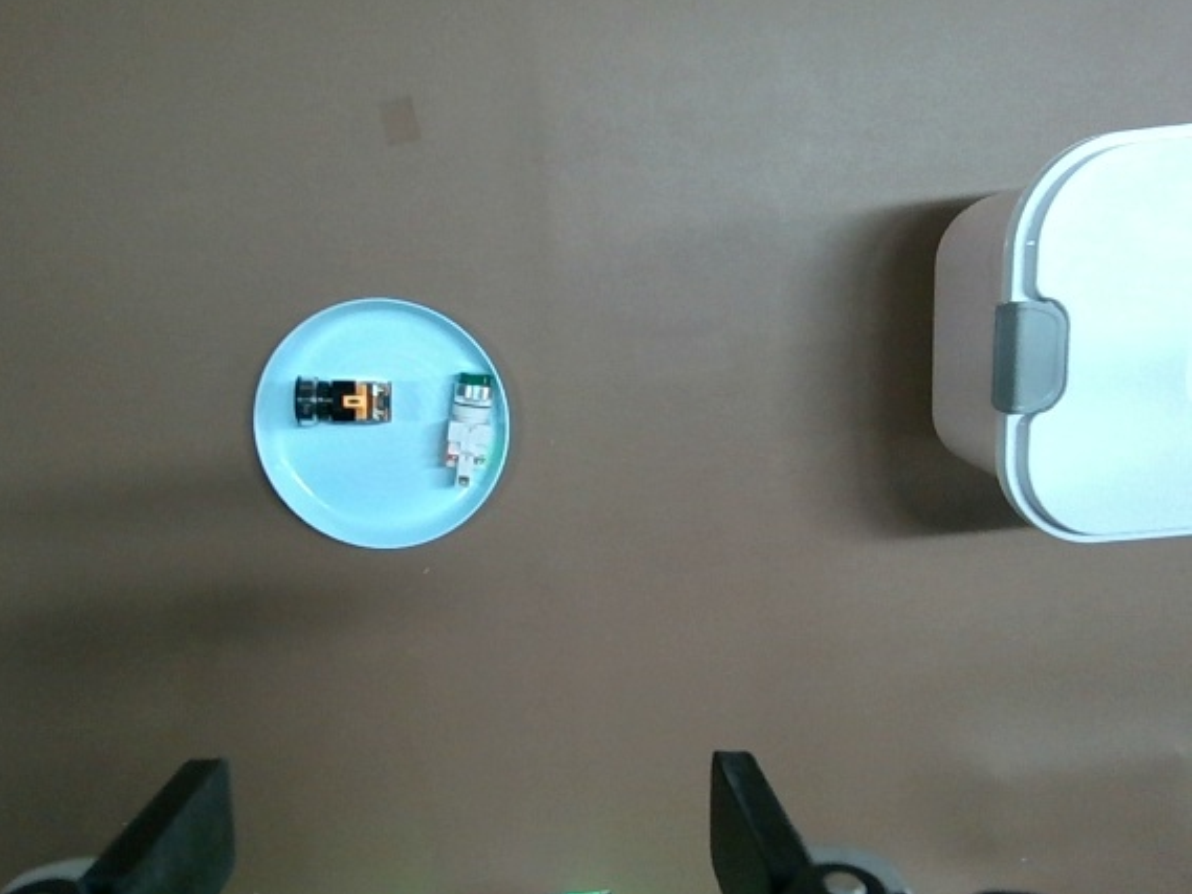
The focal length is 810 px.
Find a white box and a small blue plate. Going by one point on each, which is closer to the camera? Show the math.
White box: pixel (1109, 331), depth ≈ 46.2 cm
Small blue plate: pixel (378, 518), depth ≈ 62.1 cm
Comparison: 46.2 < 62.1
Answer: white box
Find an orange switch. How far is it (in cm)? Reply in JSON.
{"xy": [344, 398], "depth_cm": 57.0}
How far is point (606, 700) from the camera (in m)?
0.665
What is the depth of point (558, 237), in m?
0.584
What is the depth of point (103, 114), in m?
0.551
